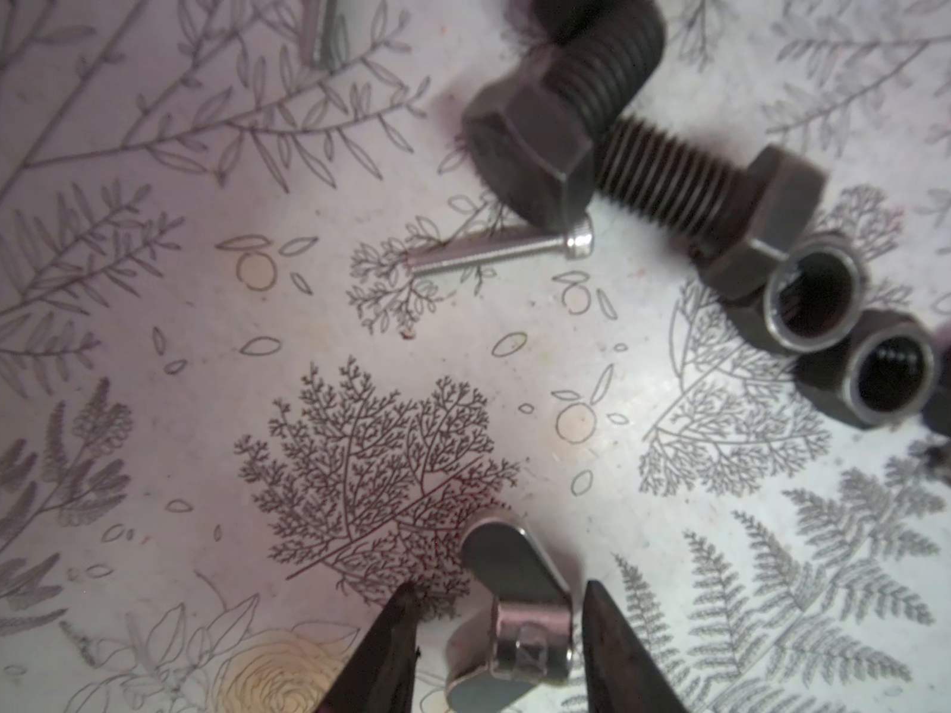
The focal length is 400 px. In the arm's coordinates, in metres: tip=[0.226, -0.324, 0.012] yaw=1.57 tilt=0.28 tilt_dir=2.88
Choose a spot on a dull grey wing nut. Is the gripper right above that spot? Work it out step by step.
Dull grey wing nut: pixel (522, 629)
Spot straight below the gripper: (507, 594)
Offset right in the image ≈ 0.002 m
Offset up in the image ≈ 0.000 m
Image right, in the arm's axes = (cos(yaw), sin(yaw)) = (cos(1.57), sin(1.57)) = (0.001, 1.000)
Image up, in the arm's axes = (-sin(yaw), cos(yaw)) = (-1.000, 0.001)
Move = offset right · image right + offset up · image up = 0.002 · (0.001, 1.000) + 0.000 · (-1.000, 0.001) = (0.000, 0.002) m
New position = tip + move = (0.226, -0.324) + (0.000, 0.002) = (0.226, -0.322) m
Length of the move = √(0.000² + 0.002²) = 0.002 m
Lined up (within 0.02 m)? 0.002 < 0.02, so yes
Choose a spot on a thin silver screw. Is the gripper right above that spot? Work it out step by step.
Thin silver screw: pixel (504, 251)
Spot straight below the gripper: (507, 594)
Offset right in the image ≈ -0.001 m
Offset up in the image ≈ 0.073 m
Image right, in the arm's axes = (cos(yaw), sin(yaw)) = (cos(1.57), sin(1.57)) = (0.001, 1.000)
Image up, in the arm's axes = (-sin(yaw), cos(yaw)) = (-1.000, 0.001)
Move = offset right · image right + offset up · image up = -0.001 · (0.001, 1.000) + 0.073 · (-1.000, 0.001) = (-0.073, -0.001) m
New position = tip + move = (0.226, -0.324) + (-0.073, -0.001) = (0.153, -0.325) m
Length of the move = √((-0.073)² + (-0.001)²) = 0.073 m
Lined up (within 0.02 m)? 0.073 ≥ 0.02, so no
